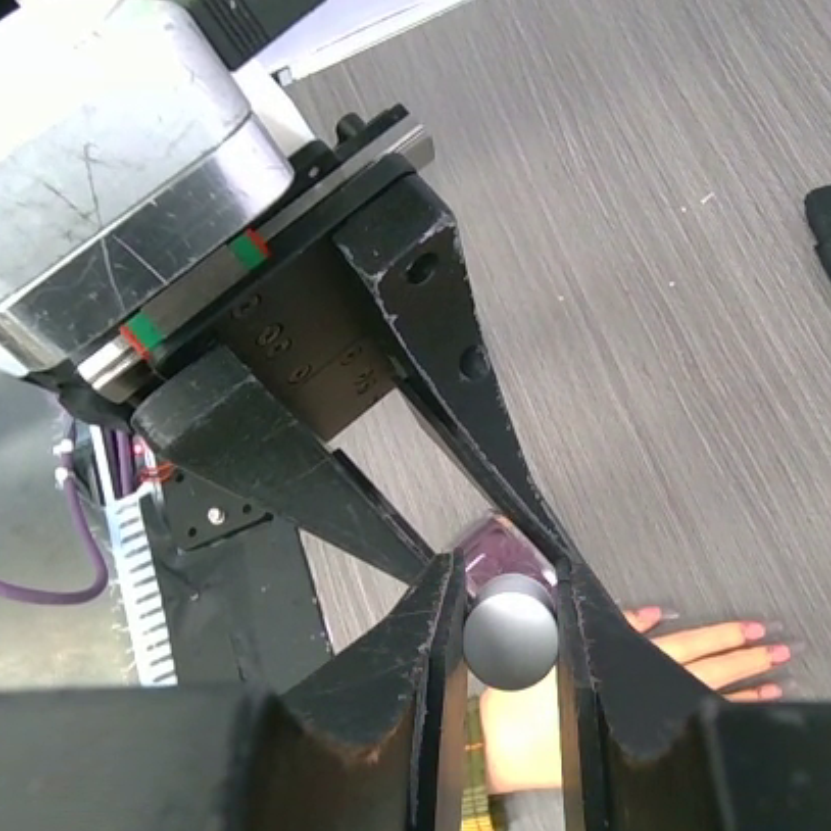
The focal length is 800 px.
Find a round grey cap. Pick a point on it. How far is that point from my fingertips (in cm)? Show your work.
Where the fingertips would meet: at (516, 577), depth ≈ 14.9 cm
Round grey cap: at (513, 633), depth ≈ 12.6 cm
Forward = object depth - fingertip depth = 12.6 - 14.9 = -2.3 cm
Right of the fingertips ≈ 0.0 cm
Down from the fingertips ≈ 0.6 cm
Straight-line distance = sqrt(forward^2 + right^2 + down^2) = sqrt((-2.3)^2 + 0.0^2 + 0.6^2) = 2.4 cm
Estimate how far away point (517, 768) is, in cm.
42.4
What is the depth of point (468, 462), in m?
0.20
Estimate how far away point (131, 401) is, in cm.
15.1
